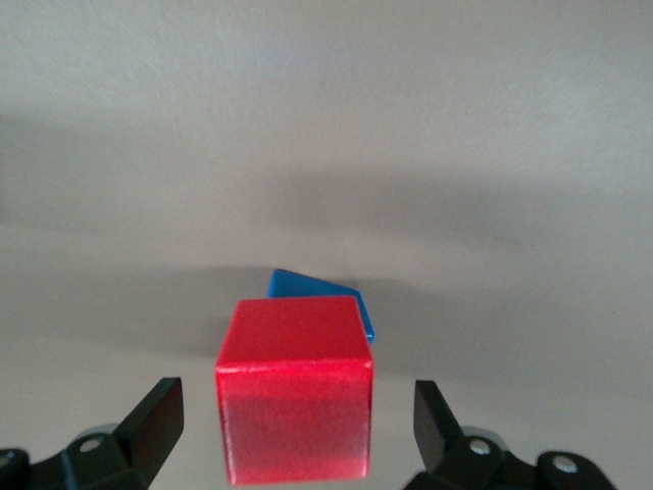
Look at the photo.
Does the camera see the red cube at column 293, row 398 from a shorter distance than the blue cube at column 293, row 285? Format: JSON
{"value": true}
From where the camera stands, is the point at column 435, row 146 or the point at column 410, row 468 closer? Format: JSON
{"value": "point at column 435, row 146"}
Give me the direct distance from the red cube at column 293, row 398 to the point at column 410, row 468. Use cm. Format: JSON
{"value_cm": 17.7}
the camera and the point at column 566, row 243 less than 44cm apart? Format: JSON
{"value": true}
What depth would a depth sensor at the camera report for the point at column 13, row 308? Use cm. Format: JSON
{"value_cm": 21.1}
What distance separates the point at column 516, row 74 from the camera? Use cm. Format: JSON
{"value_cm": 19.1}
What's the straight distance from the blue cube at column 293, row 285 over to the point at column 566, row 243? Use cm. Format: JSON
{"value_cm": 15.4}
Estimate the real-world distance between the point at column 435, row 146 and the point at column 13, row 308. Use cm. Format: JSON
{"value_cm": 24.0}
